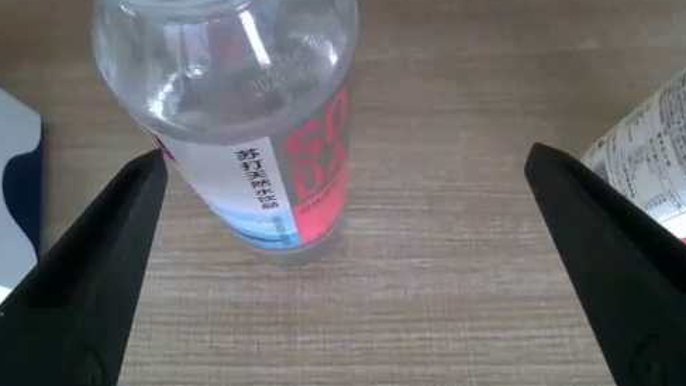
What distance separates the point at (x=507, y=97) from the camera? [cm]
27.6
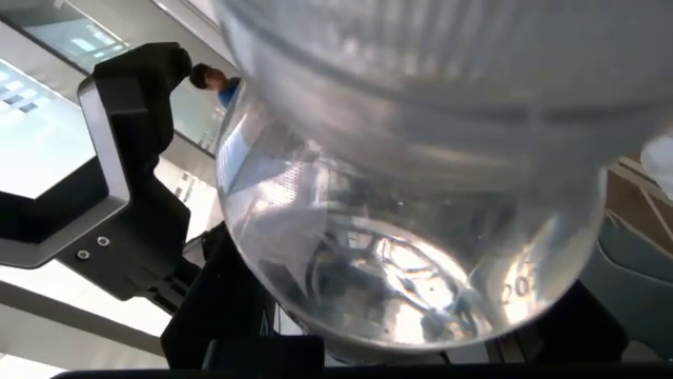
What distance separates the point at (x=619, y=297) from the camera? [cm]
100.9
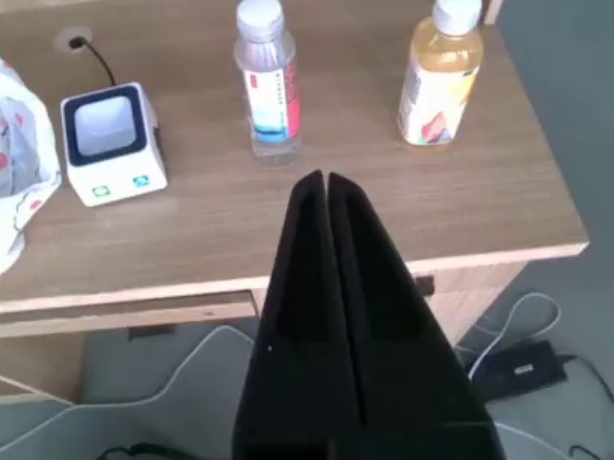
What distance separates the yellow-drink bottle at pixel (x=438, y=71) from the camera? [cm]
46.6
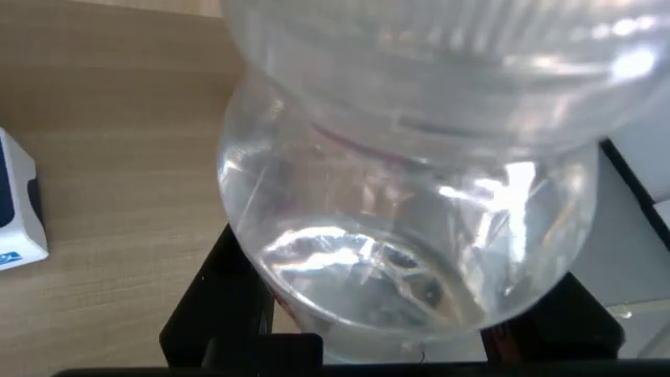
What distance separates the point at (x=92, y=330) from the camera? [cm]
31.2
